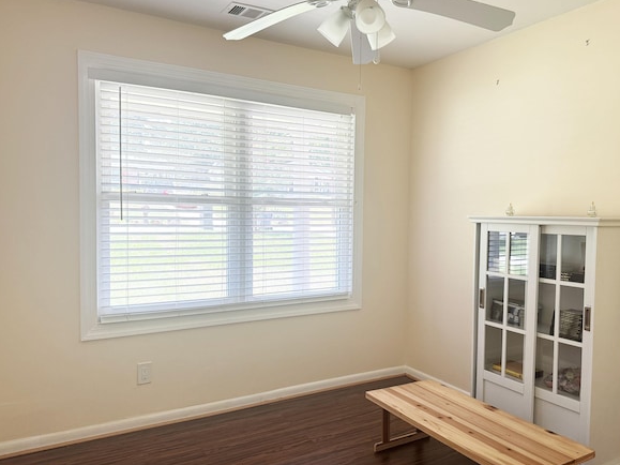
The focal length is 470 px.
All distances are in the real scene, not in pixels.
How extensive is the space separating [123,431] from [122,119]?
6.31ft

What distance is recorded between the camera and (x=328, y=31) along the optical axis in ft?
6.80

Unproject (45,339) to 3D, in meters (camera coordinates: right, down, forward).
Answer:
(-1.53, 0.62, 2.74)

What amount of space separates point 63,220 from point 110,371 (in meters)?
0.96

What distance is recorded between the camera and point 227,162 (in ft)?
10.5

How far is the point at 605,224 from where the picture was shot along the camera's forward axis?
7.54ft

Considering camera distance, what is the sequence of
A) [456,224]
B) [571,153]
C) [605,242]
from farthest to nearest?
[456,224] → [571,153] → [605,242]

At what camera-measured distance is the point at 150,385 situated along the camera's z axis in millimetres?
3029

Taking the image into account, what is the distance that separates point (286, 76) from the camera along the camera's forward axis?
11.1 feet

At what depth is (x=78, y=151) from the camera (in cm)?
278

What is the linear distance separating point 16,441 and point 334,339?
214cm

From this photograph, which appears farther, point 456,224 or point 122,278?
point 456,224

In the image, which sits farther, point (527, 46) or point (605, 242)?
point (527, 46)

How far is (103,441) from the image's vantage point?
2.81 metres

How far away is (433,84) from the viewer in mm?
3747

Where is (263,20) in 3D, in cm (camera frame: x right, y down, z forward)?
(-19, -86, 192)

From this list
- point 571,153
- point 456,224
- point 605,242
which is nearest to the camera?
point 605,242

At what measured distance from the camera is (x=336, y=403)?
339 cm

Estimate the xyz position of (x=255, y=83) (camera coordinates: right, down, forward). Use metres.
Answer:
(-0.38, -1.04, 3.27)

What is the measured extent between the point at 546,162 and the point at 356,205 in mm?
1406

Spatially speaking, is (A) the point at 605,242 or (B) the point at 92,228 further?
(B) the point at 92,228

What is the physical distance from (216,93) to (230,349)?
175 cm

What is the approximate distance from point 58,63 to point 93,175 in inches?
25.5
